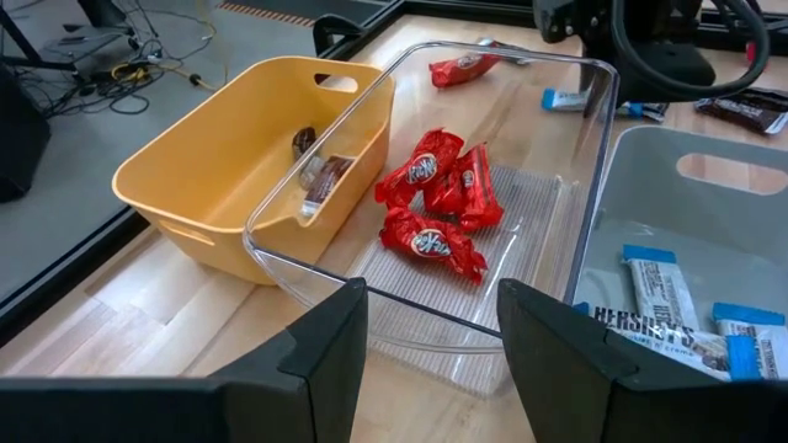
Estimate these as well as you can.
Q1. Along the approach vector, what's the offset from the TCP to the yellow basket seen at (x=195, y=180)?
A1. 22.6 cm

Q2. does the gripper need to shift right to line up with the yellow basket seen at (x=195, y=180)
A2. No

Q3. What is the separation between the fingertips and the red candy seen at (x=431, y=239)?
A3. 17.3 cm

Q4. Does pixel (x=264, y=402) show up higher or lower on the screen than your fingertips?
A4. Lower

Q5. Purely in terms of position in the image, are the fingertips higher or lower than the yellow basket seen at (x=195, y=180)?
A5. Lower

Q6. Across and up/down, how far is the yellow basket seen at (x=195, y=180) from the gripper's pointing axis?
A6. 17.9 cm to the left, 2.2 cm down

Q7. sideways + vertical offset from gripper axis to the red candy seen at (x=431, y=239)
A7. 1.3 cm to the right, 5.0 cm down

